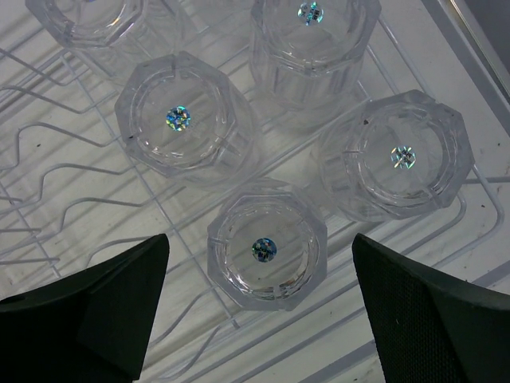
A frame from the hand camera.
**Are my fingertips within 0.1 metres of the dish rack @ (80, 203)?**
Nope

